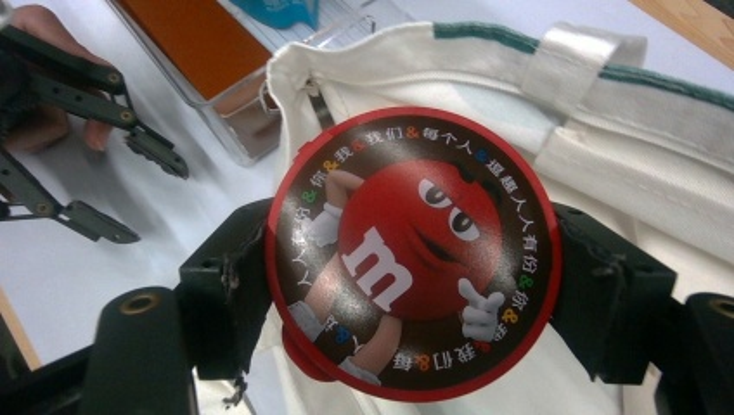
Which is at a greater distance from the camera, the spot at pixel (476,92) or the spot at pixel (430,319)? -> the spot at pixel (476,92)
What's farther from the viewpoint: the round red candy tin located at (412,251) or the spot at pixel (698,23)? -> the spot at pixel (698,23)
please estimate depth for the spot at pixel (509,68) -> 15.9 centimeters
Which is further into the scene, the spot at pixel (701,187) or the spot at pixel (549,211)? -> the spot at pixel (701,187)
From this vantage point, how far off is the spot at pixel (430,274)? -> 8.1 centimeters
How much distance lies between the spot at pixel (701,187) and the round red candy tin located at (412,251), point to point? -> 14.1 centimeters
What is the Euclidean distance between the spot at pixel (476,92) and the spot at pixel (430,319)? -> 13.2 centimeters
